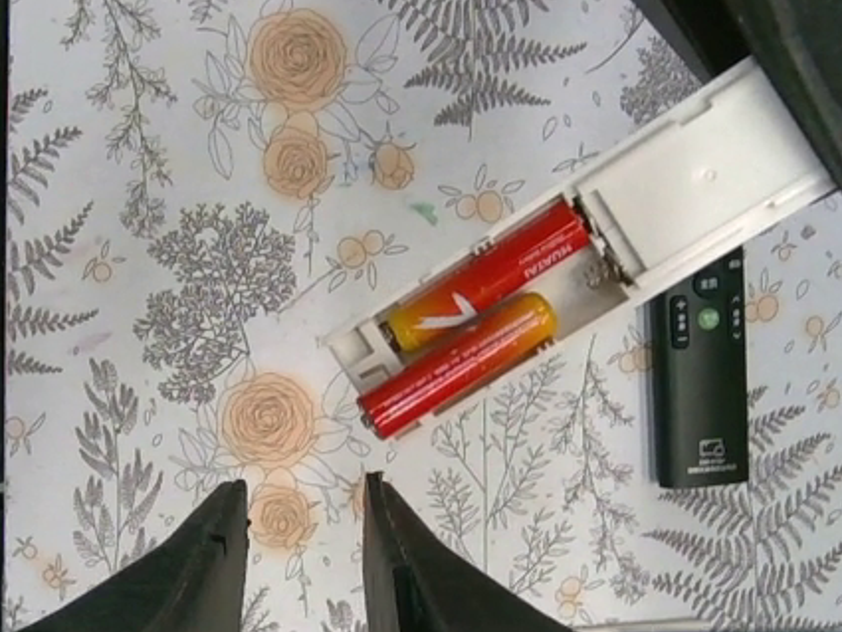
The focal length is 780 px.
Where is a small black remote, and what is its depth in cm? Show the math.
Location: (696, 317)
Edges: (655, 371), (746, 368)
Apparent span = sqrt((746 - 655)^2 + (371 - 368)^2) = 91 px
True span ≈ 3.8 cm
Depth = focal length * true span / apparent span = 780 * 3.8 / 91 = 32.6 cm
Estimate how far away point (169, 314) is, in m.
0.318
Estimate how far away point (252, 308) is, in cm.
32.1
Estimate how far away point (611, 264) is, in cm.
15.2
